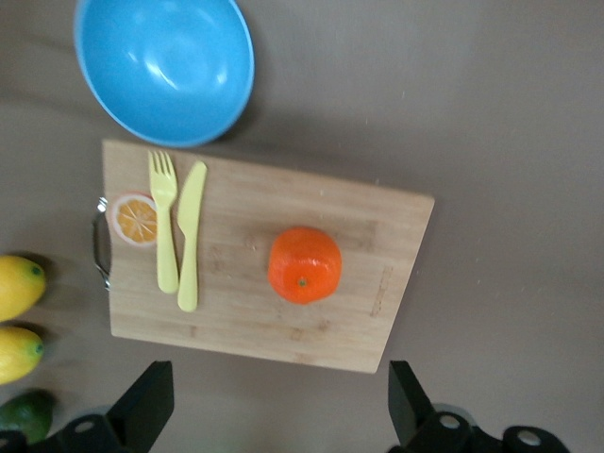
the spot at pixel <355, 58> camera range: 33 cm
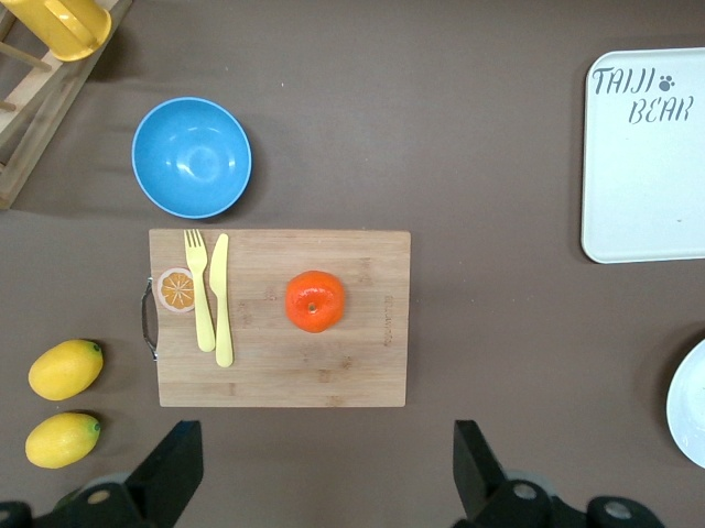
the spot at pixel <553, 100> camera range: 54 cm
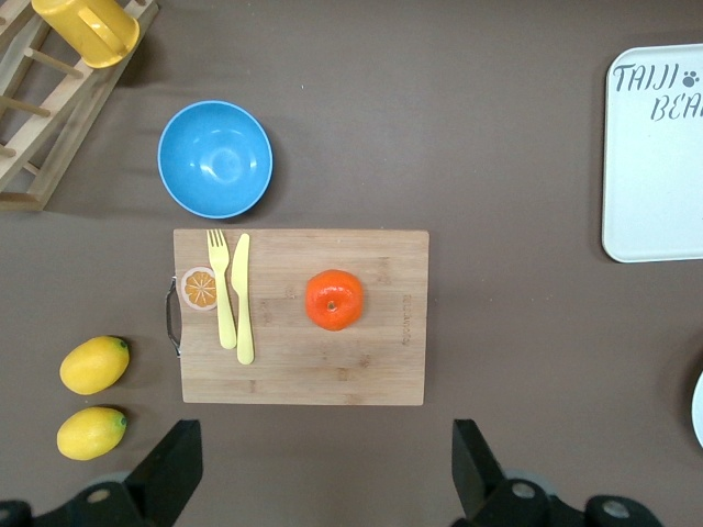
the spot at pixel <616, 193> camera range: 55 cm
